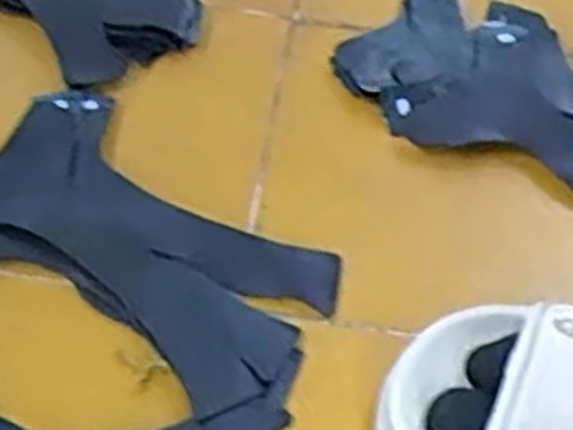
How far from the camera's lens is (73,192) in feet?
1.76

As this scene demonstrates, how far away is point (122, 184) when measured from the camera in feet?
1.78

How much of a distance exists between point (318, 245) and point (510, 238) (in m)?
0.10

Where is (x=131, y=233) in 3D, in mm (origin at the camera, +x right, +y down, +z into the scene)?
(-75, 9, 524)

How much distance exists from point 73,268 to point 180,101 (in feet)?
0.40

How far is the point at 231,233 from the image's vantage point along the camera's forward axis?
532 millimetres

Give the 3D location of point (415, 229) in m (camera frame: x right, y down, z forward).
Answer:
(0.065, 0.007, 0.546)

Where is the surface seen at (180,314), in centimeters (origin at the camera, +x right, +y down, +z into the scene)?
(-4.9, 4.6, 50.1)

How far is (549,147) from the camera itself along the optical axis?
56.9 cm

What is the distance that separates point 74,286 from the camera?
0.51m

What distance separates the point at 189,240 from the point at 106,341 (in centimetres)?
6.4

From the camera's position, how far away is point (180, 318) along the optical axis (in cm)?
50.1

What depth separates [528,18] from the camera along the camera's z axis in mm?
610

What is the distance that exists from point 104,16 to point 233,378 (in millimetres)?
233

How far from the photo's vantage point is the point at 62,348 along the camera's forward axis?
1.626ft

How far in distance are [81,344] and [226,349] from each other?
0.07 meters

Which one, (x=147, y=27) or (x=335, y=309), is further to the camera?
(x=147, y=27)

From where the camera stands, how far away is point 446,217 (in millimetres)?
553

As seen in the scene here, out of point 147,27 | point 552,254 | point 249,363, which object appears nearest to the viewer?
point 249,363

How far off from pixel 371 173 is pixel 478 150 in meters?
0.06

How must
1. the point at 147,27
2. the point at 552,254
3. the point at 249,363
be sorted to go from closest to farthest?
the point at 249,363, the point at 552,254, the point at 147,27

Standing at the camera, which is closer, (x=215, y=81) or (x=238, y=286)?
(x=238, y=286)

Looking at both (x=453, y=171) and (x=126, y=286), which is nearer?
(x=126, y=286)
